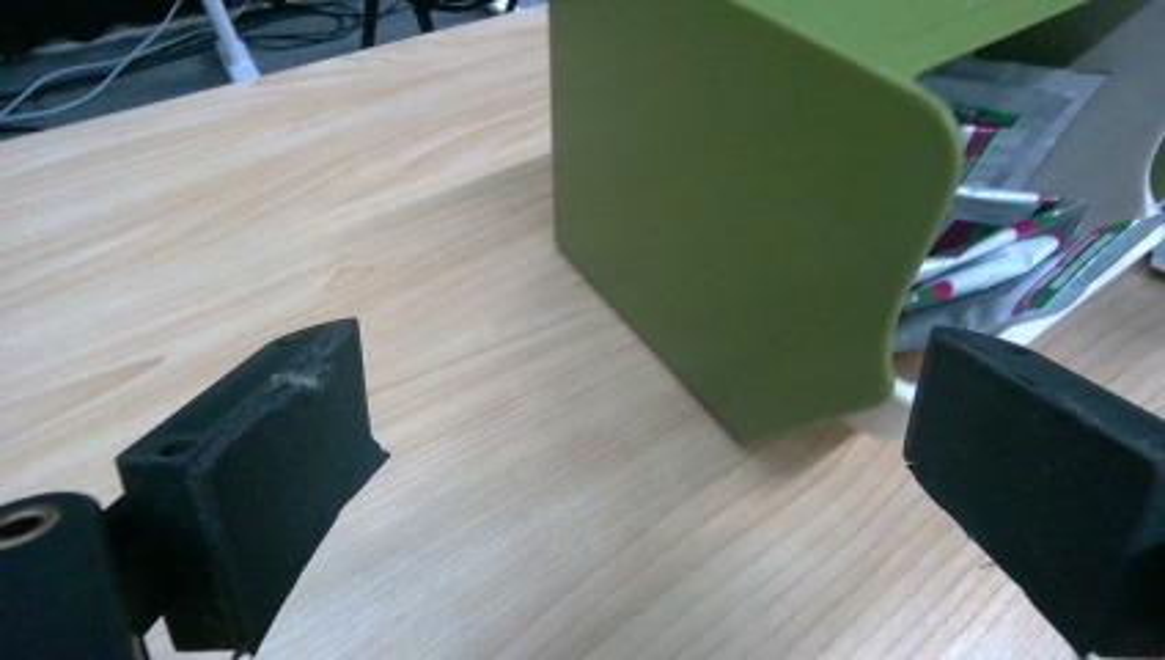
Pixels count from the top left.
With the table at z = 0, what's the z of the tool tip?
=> 88 mm
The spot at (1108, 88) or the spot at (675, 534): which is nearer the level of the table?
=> the spot at (675, 534)
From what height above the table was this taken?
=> 180 mm
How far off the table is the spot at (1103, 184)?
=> 68 mm
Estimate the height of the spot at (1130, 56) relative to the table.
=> 100 mm
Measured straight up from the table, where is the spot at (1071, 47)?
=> 97 mm
